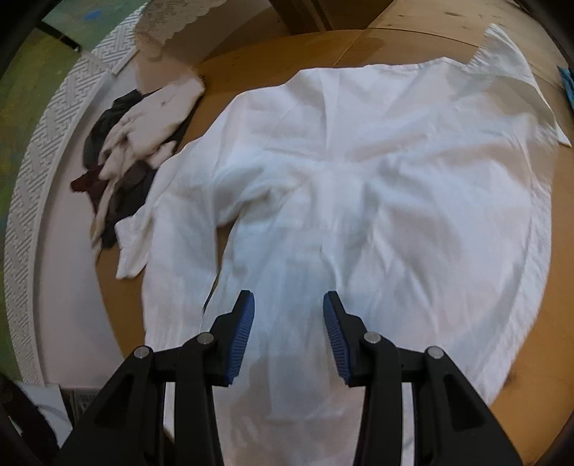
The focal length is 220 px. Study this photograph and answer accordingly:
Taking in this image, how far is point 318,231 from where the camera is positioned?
0.14 metres

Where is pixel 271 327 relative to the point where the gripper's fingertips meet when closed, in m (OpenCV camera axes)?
(-0.010, 0.018, -0.004)

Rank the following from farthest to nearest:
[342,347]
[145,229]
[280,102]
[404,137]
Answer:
1. [145,229]
2. [280,102]
3. [404,137]
4. [342,347]

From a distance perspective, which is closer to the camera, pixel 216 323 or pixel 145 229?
pixel 216 323

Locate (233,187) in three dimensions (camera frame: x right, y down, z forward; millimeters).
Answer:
(-41, -39, 164)

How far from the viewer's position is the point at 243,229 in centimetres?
15.3

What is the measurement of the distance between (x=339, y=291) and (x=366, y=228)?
0.04m

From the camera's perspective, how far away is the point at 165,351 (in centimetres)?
6.8

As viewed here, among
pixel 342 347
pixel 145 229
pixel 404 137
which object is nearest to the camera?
pixel 342 347

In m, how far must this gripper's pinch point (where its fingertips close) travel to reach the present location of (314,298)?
0.02

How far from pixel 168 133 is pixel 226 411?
0.39 m

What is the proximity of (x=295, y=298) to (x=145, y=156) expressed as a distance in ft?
1.11

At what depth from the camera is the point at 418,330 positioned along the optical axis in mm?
100

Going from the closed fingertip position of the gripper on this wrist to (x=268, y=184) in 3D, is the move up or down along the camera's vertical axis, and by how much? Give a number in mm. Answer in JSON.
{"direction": "up", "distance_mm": 73}

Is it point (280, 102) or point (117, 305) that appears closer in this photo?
point (280, 102)

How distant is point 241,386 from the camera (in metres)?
0.12

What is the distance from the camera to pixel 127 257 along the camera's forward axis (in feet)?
0.82

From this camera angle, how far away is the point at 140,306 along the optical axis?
211 mm

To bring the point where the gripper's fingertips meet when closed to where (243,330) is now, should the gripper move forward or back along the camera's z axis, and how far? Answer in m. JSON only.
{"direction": "back", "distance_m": 0.040}

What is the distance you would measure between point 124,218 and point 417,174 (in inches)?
14.95

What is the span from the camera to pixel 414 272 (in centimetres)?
10.5

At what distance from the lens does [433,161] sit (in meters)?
0.12

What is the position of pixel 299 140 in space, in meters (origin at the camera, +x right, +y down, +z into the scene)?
(0.009, -0.076, 0.161)

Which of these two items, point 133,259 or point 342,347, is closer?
point 342,347

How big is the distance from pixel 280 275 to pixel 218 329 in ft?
0.19

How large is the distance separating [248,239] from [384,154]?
0.11 m

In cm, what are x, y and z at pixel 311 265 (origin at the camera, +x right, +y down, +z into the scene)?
(1.4, 1.7, 12.8)
